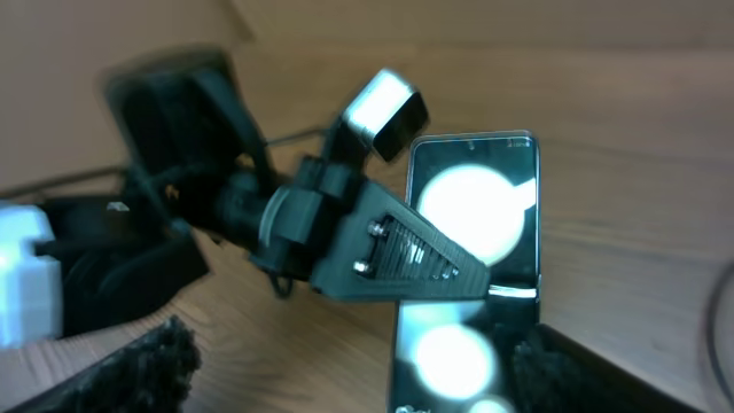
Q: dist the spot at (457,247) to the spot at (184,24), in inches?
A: Looks like 34.8 inches.
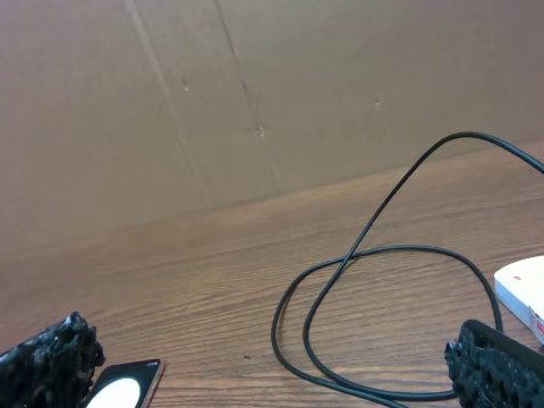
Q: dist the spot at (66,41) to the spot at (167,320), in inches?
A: Looks like 19.6 inches.
